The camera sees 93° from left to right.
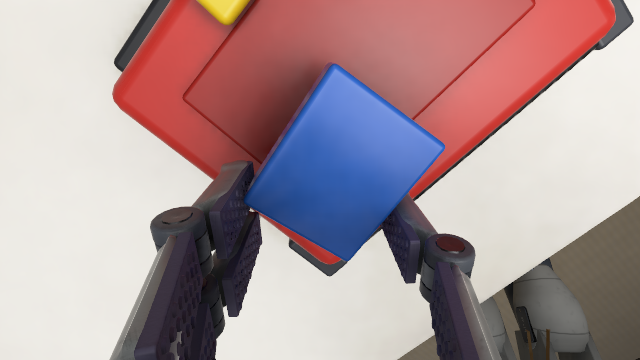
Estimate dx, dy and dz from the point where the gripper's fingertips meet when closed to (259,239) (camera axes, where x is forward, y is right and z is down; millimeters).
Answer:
(19, -29, 12)

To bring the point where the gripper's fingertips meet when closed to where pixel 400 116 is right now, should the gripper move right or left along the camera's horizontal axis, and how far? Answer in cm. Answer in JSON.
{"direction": "right", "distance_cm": 2.8}

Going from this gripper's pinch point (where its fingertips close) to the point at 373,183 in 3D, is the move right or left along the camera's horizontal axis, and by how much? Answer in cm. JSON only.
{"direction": "right", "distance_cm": 2.1}

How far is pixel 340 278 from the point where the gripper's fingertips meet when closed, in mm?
174

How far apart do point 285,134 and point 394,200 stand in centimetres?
4.7

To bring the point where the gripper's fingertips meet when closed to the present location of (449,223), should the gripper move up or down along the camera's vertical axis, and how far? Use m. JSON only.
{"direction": "down", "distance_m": 0.021}

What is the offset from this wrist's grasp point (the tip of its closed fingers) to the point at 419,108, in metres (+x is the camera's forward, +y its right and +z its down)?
(0.017, 0.049, -0.052)

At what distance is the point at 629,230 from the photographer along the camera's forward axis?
45.83 inches

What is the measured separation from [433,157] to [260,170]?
64 millimetres

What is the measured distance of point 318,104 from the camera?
0.332 ft

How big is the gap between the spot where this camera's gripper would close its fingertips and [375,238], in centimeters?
15.2

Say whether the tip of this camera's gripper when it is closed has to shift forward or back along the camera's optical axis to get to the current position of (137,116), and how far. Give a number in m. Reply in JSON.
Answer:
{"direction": "forward", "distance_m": 0.022}

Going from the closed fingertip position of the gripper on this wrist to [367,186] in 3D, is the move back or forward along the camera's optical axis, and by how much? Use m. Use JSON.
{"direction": "back", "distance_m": 0.019}

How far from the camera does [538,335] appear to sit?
56.2 cm

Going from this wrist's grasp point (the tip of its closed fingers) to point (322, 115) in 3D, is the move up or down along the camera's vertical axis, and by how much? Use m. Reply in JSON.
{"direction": "up", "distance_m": 0.039}

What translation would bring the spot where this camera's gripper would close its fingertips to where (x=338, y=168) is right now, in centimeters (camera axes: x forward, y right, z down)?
(-2.2, 0.8, -2.1)

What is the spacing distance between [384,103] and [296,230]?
57mm

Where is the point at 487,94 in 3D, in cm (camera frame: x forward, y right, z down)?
(15.2, 8.3, -4.2)

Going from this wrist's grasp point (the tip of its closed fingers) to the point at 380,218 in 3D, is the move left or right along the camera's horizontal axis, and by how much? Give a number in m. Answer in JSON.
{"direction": "right", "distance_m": 0.024}

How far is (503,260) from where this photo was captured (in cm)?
28.3
